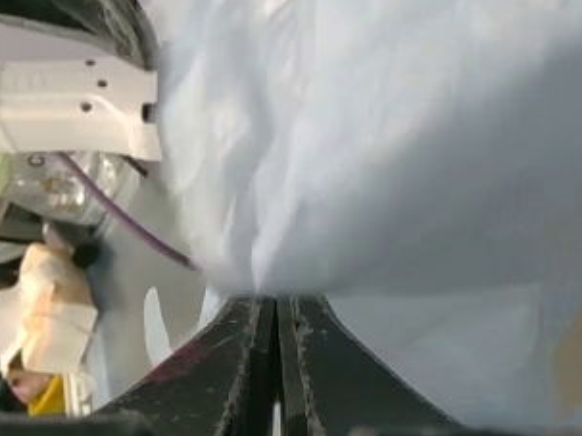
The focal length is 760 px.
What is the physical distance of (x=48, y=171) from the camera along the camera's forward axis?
0.94m

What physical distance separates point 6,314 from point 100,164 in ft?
0.72

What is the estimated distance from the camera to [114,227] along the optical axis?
37.23 inches

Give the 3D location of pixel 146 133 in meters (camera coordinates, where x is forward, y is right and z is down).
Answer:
(0.498, -0.096, -0.057)

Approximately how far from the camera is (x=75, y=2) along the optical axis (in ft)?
0.64

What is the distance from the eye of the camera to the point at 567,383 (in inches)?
15.16

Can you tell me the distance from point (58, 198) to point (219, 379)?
3.005 feet

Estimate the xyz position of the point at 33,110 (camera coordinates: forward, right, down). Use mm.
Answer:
(487, -167, -70)

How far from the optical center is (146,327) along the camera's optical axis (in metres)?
0.81

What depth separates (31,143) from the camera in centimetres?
50.7

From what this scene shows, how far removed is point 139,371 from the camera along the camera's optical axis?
0.80 metres

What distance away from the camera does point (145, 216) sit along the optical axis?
2.880 feet

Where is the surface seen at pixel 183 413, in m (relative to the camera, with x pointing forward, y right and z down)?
(0.077, -0.011, 0.019)

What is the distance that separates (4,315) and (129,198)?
21.5cm

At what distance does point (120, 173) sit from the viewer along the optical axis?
949mm

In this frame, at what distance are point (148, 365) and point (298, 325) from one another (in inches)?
28.02

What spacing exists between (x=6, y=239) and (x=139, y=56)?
1.52 metres
